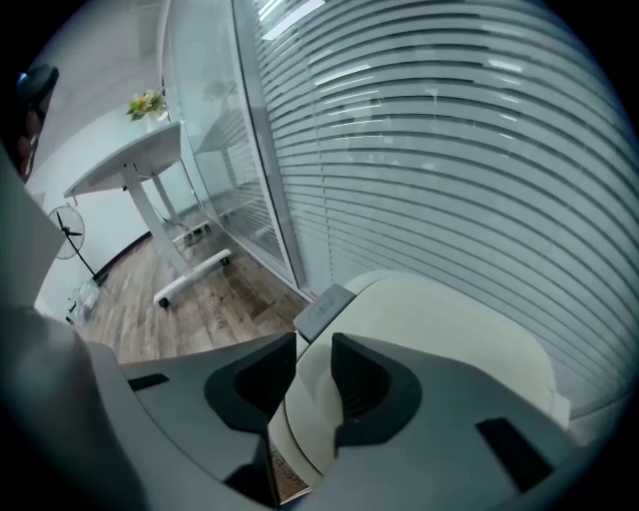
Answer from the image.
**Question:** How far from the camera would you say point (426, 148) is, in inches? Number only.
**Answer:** 5.1

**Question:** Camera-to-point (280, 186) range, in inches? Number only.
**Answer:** 13.4

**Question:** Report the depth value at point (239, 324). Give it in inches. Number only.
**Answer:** 26.0

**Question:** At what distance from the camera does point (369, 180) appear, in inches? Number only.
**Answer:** 8.1

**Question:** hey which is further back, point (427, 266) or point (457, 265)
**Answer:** point (427, 266)

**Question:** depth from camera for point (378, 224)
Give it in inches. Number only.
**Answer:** 9.4

